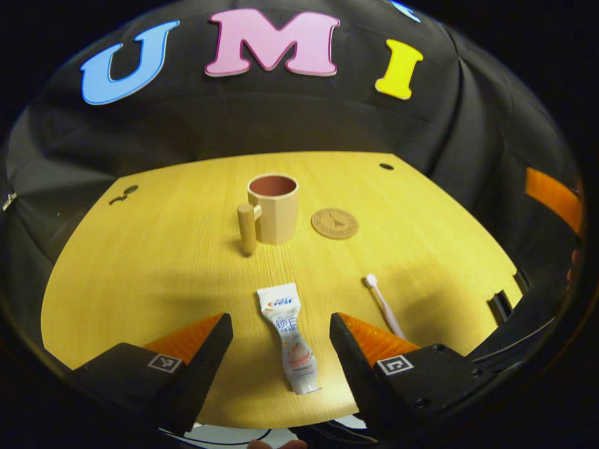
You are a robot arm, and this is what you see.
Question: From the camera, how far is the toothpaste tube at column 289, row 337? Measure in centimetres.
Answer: 18.1 cm

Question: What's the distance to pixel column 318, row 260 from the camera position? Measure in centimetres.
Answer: 30.1 cm

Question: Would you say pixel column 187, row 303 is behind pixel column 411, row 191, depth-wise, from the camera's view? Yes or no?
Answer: no

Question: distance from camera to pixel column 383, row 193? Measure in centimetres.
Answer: 47.0 cm

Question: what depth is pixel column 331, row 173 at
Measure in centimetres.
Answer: 52.8 cm

